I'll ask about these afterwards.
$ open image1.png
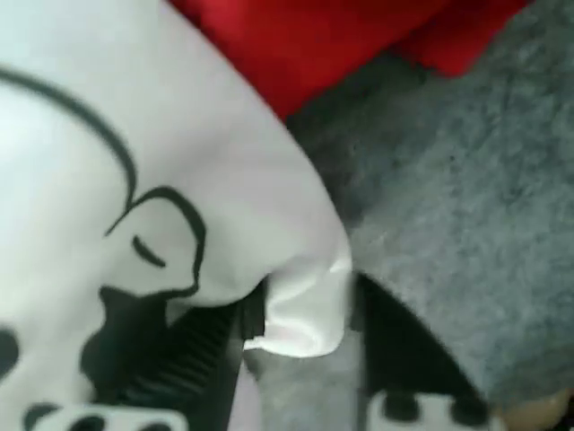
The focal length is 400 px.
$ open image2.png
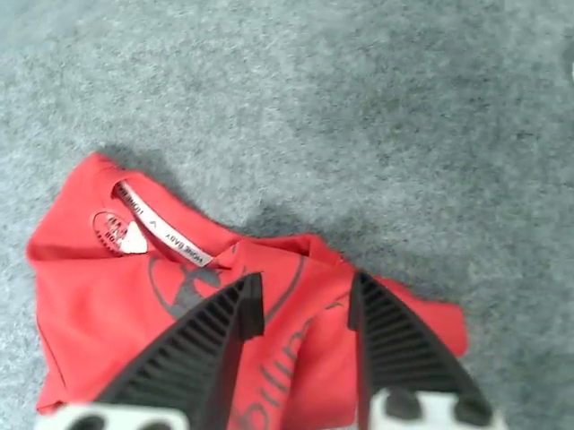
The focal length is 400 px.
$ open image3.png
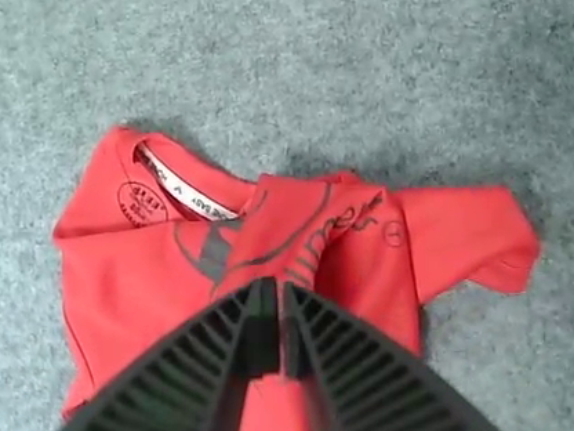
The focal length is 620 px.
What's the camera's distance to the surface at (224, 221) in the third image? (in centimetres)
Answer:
30.8 centimetres
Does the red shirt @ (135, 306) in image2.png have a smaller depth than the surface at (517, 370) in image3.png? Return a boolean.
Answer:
true
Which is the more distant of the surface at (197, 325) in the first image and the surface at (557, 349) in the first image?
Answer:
the surface at (557, 349) in the first image
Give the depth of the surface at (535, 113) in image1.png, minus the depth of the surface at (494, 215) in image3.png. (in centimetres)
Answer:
-13.1 centimetres
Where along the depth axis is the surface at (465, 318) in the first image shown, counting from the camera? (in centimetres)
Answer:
16.3 centimetres
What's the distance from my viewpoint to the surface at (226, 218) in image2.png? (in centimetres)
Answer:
23.4 centimetres
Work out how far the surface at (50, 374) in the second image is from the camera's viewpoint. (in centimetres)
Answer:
23.8 centimetres
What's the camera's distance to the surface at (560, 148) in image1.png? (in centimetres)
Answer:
13.6 centimetres
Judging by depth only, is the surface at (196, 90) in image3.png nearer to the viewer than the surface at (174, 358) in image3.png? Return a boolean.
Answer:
false
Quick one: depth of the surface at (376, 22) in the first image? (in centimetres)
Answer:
9.3 centimetres
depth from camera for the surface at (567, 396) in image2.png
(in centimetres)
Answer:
22.7 centimetres
